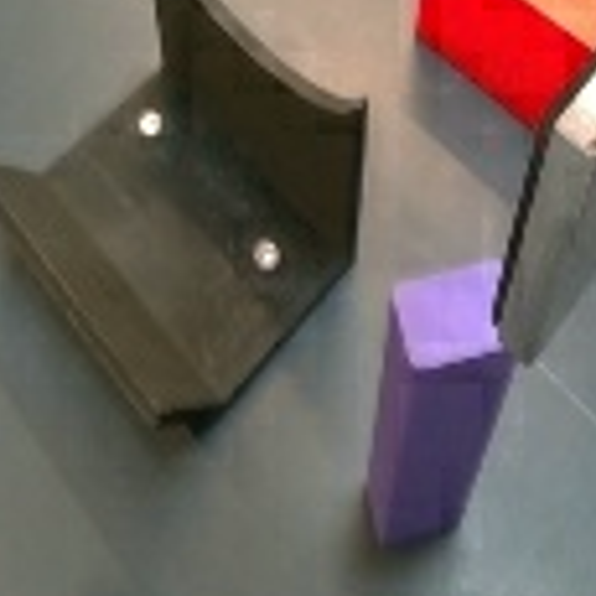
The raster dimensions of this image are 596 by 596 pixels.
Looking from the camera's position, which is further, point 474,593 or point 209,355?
point 209,355

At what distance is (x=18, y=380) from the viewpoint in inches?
12.67

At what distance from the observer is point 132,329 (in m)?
0.307

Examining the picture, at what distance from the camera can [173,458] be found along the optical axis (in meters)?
0.309

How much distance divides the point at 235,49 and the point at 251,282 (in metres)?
0.071

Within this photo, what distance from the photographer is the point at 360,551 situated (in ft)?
0.964

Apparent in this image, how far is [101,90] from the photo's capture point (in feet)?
1.260

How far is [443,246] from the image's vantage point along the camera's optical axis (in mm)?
347

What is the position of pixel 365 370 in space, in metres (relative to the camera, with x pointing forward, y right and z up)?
(0.324, 0.027, -0.021)

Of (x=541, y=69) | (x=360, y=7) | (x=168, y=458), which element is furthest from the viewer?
(x=360, y=7)

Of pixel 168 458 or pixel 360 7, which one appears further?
pixel 360 7

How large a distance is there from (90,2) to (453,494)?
10.42 inches

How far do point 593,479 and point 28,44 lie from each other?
29.9cm

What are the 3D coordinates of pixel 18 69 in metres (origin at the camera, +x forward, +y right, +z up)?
(0.390, -0.136, 0.083)

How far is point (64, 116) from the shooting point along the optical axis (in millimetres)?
377

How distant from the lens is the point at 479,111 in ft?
1.243

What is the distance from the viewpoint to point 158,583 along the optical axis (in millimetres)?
289

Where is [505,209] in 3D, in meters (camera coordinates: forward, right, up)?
(0.356, 0.092, 0.029)

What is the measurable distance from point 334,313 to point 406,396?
0.115 m

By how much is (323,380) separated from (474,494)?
2.60 inches

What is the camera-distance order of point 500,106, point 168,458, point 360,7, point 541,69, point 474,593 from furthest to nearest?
point 360,7, point 500,106, point 541,69, point 168,458, point 474,593

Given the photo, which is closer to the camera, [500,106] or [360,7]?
[500,106]

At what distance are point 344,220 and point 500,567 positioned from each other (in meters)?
0.114
